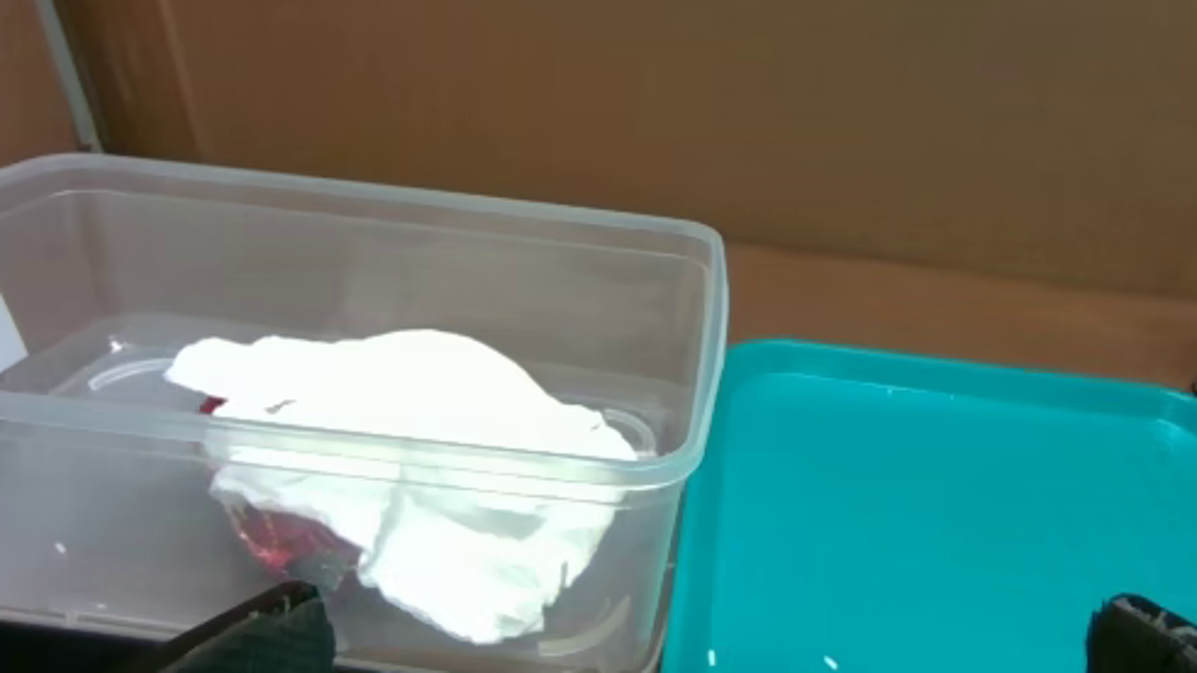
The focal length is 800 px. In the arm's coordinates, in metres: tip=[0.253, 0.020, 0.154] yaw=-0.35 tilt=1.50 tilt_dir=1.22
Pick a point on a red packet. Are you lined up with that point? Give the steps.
Red packet: pixel (281, 537)
Where the gripper would land if it went straight down: below the image
Offset right in the image ≈ -0.126 m
Offset up in the image ≈ 0.120 m
Image right, in the arm's axes = (cos(yaw), sin(yaw)) = (cos(-0.35), sin(-0.35)) = (0.939, -0.343)
Image up, in the arm's axes = (-sin(yaw), cos(yaw)) = (0.343, 0.939)
Move = offset right × image right + offset up × image up = -0.126 × (0.939, -0.343) + 0.120 × (0.343, 0.939) = (-0.077, 0.156) m
New position = tip + move = (0.253, 0.020) + (-0.077, 0.156) = (0.176, 0.176) m
Length of the move = √((-0.077)² + 0.156²) = 0.174 m
Lined up (within 0.02 m)? 0.174 ≥ 0.02, so no
